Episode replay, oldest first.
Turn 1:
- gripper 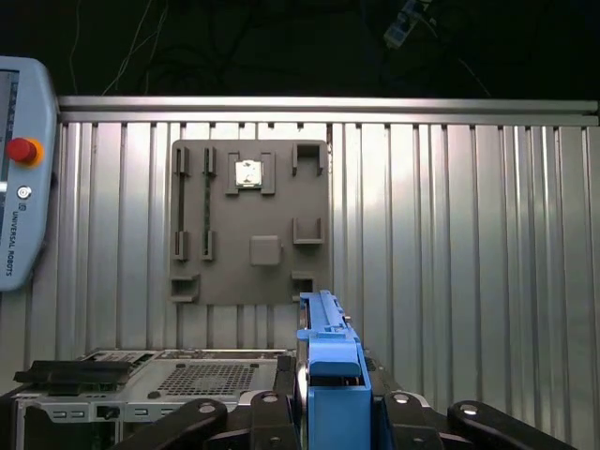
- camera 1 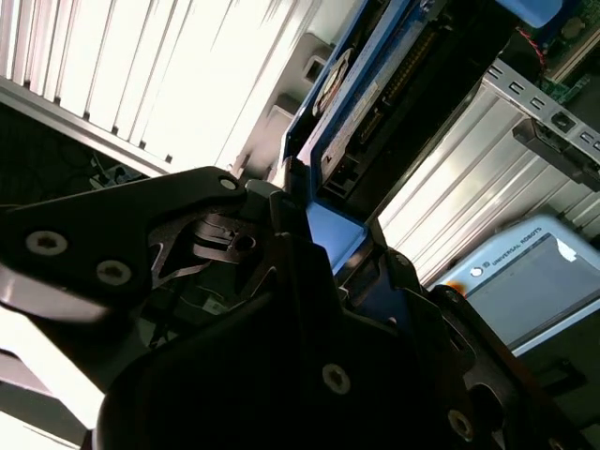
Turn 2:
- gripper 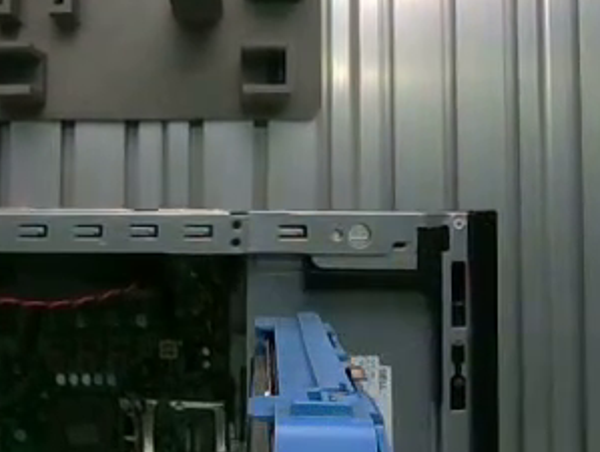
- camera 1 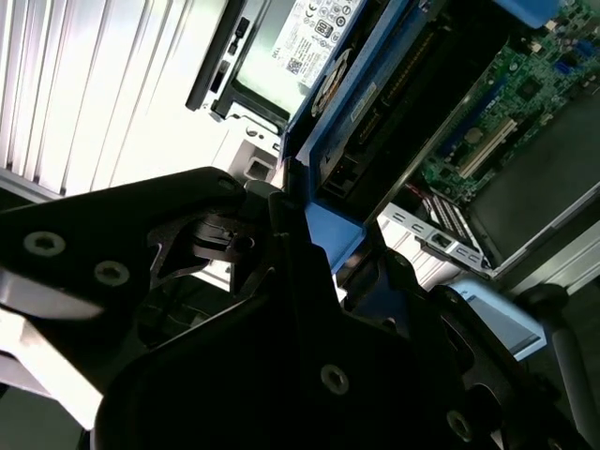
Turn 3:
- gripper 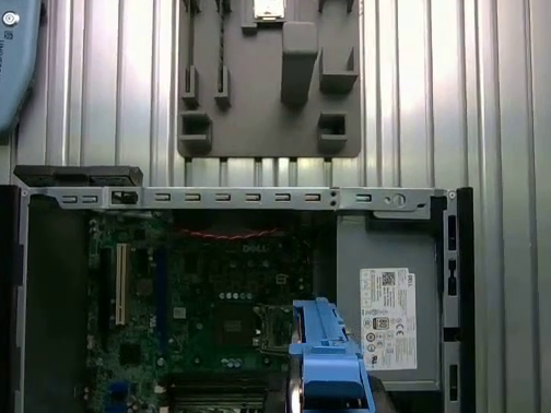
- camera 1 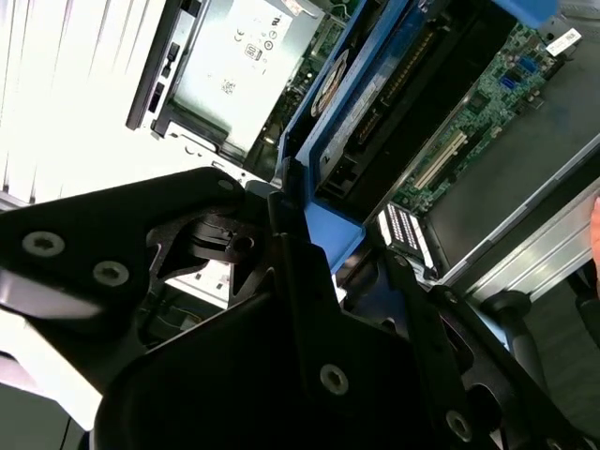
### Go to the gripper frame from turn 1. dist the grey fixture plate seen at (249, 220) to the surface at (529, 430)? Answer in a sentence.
A straight line from the grey fixture plate seen at (249, 220) to the surface at (529, 430) would be 41.5cm long.

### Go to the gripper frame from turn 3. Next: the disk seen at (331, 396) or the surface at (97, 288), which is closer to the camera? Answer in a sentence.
In the depth comparison of the disk seen at (331, 396) and the surface at (97, 288), the closer one is the disk seen at (331, 396).

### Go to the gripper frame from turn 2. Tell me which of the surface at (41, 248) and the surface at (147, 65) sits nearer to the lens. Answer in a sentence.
Of the surface at (41, 248) and the surface at (147, 65), the lower depth value goes to the surface at (41, 248).

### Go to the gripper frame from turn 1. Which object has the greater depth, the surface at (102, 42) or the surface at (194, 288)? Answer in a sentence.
Given the surface at (102, 42) and the surface at (194, 288), the farther one from the lens is the surface at (102, 42).

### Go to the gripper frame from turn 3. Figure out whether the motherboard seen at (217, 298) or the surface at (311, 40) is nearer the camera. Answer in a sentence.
Comparing how far the surface at (311, 40) and the motherboard seen at (217, 298) are from the camera, the nearer is the surface at (311, 40).

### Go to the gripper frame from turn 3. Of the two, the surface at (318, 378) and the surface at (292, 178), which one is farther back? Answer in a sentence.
From the camera's viewpoint, the farther of the surface at (318, 378) and the surface at (292, 178) is the surface at (292, 178).

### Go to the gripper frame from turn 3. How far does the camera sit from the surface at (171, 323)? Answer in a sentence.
Seen from the camera, the surface at (171, 323) lies at a depth of 46.3cm.

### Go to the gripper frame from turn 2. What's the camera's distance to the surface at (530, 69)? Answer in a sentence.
From the lens, the surface at (530, 69) is about 50.8cm away.

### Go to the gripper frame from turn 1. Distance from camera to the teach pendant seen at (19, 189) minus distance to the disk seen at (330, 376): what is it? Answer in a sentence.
Behind the disk seen at (330, 376), at a greater camera distance, sits the teach pendant seen at (19, 189), by 32.7cm.

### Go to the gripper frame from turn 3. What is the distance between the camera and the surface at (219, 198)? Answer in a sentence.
The distance between the lens and the surface at (219, 198) is 31.8cm.

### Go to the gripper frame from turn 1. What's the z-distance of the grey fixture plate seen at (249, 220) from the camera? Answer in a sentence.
Along the camera's viewing axis, the grey fixture plate seen at (249, 220) is 48.7cm out.

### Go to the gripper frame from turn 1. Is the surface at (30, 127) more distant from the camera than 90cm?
Nope

